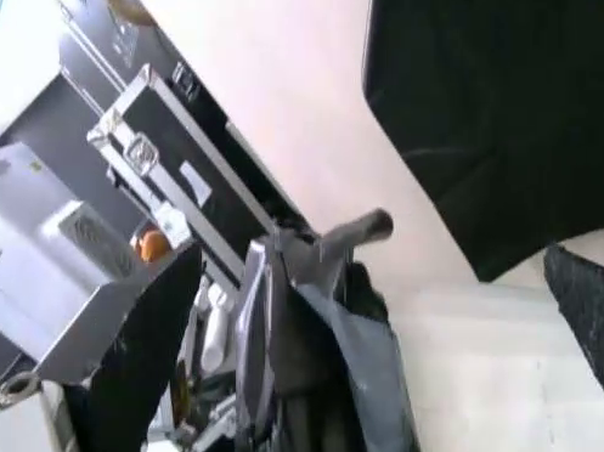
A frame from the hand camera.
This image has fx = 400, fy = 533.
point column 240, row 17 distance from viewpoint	24 inches
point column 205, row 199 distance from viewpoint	50 inches
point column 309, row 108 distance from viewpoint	25 inches
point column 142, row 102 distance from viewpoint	46 inches
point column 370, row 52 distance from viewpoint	16 inches
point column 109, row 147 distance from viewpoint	45 inches
